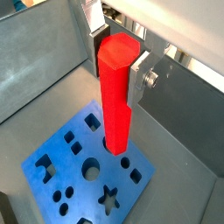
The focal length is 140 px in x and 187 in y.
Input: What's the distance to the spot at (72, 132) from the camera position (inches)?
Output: 14.3 in
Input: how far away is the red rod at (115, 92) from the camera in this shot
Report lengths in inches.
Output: 5.0 in
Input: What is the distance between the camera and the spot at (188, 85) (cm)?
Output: 31.9 cm
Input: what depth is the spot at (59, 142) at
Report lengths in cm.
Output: 35.1 cm
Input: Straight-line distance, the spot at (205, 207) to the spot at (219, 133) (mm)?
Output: 142 mm
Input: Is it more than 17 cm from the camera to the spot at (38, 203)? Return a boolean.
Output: true
